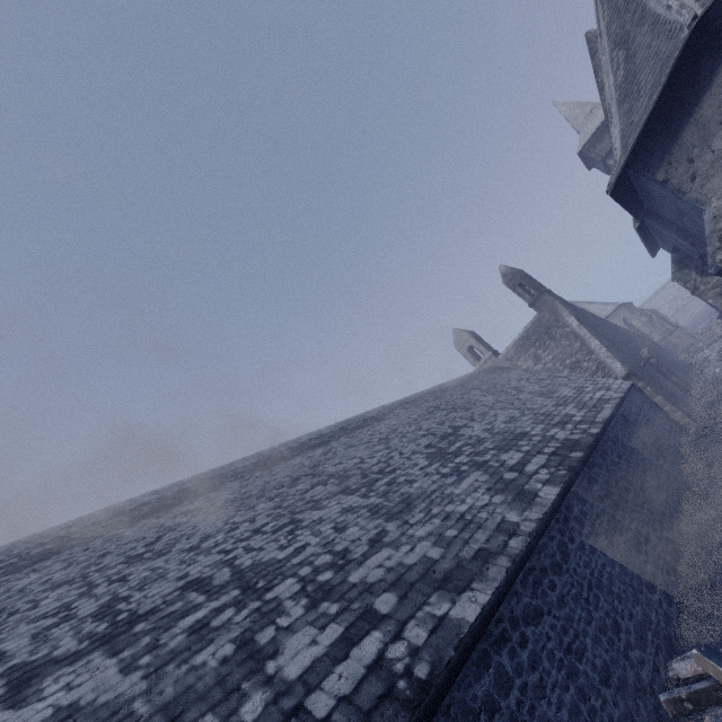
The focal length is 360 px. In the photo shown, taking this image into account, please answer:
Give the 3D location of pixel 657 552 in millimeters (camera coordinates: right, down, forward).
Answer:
(6018, 3886, 7336)

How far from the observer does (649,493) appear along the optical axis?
29.8 ft

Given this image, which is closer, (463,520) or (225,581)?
(225,581)

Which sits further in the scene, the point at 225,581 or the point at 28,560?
the point at 28,560

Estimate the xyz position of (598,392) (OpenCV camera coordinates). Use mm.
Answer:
(9585, 1252, 14570)

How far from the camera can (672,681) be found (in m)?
4.99

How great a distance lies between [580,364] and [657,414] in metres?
4.89

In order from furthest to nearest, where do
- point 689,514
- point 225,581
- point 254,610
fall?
point 689,514
point 225,581
point 254,610

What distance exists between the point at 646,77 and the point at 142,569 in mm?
14573

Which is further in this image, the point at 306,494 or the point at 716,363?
the point at 716,363

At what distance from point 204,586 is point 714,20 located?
13.2m

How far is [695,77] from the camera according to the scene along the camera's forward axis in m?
7.33

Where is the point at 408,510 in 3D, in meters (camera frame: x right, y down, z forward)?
(0.95, 2.96, 7.16)

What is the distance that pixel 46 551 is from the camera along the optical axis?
776cm

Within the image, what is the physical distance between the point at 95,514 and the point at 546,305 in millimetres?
24220

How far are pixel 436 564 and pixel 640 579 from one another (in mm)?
4160

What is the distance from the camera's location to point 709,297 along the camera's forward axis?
13.3 m

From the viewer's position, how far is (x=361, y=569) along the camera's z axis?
17.9 feet

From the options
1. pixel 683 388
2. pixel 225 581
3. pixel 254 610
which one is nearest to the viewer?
pixel 254 610

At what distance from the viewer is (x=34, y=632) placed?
512cm

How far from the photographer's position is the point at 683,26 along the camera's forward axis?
6.95 metres

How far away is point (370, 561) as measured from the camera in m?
5.63

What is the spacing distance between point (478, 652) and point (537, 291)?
23.0 m
